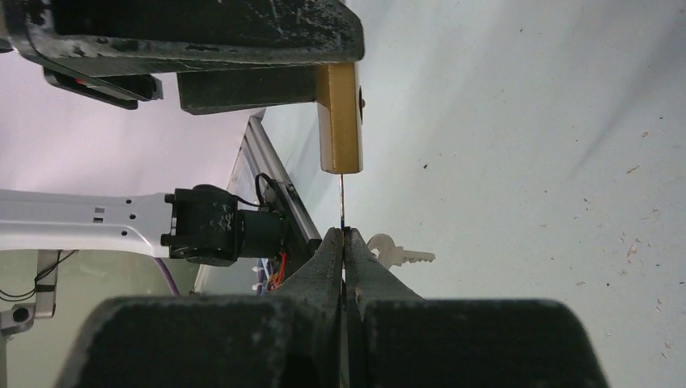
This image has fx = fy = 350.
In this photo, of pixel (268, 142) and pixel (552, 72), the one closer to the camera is pixel (552, 72).
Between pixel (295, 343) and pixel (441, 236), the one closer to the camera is pixel (295, 343).
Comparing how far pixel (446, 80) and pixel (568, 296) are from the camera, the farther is pixel (446, 80).
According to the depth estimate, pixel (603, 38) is 19cm from the camera.
